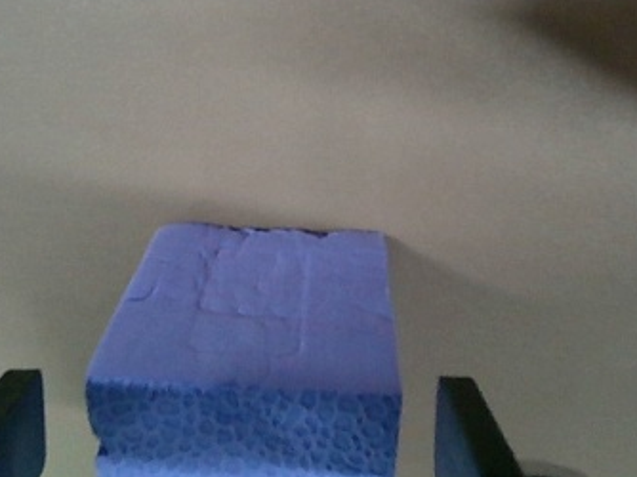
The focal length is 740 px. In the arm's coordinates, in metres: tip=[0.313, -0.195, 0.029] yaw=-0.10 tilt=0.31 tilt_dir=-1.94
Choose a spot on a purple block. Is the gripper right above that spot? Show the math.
Purple block: at (241, 435)
Spot straight below the gripper: (240, 419)
Error right in the picture ≈ 0.003 m
Error up in the picture ≈ 0.015 m (measured in the arm's xy plane; from this camera angle, the point appears below the landing spot)
Picture right, in the arm's axes = (cos(yaw), sin(yaw)) = (cos(-0.10), sin(-0.10)) = (0.995, -0.100)
Picture up, in the arm's axes = (-sin(yaw), cos(yaw)) = (0.100, 0.995)
Move = error right · picture right + error up · picture up = 0.003 · (0.995, -0.100) + 0.015 · (0.100, 0.995) = (0.004, 0.015) m
Target = tip + move = (0.313, -0.195) + (0.004, 0.015) = (0.317, -0.180) m
Distance to move = √(0.004² + 0.015²) = 0.016 m
Lined up (within 0.02 m)? 0.016 < 0.02, so yes
